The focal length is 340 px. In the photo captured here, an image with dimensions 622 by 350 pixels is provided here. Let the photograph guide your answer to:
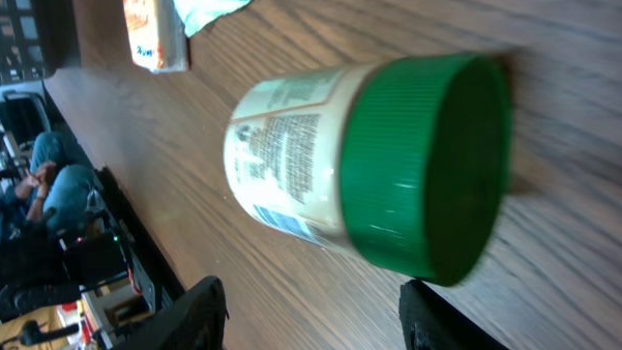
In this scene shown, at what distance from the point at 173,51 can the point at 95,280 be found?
12.83 inches

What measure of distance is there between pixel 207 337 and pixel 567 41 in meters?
0.13

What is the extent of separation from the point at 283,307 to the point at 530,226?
0.618ft

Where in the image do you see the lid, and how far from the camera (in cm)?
(422, 164), 7.0 cm

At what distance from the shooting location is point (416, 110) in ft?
0.24

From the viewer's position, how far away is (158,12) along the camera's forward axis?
229 mm

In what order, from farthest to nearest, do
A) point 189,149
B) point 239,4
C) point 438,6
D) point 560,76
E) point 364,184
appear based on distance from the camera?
point 189,149
point 239,4
point 438,6
point 560,76
point 364,184

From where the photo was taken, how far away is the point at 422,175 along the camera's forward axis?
0.229ft

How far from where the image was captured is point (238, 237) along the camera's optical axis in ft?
0.91

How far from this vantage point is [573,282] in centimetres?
11.1

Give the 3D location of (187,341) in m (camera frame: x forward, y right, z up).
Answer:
(0.071, -0.026, -0.035)

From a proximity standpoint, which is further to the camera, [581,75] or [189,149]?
[189,149]

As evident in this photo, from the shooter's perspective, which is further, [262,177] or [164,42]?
[164,42]

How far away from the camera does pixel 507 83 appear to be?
0.360 feet

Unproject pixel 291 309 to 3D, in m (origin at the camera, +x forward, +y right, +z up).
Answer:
(0.247, -0.014, -0.098)

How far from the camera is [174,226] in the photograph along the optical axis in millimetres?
386

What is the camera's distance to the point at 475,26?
11.2cm

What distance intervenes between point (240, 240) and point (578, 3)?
0.25m
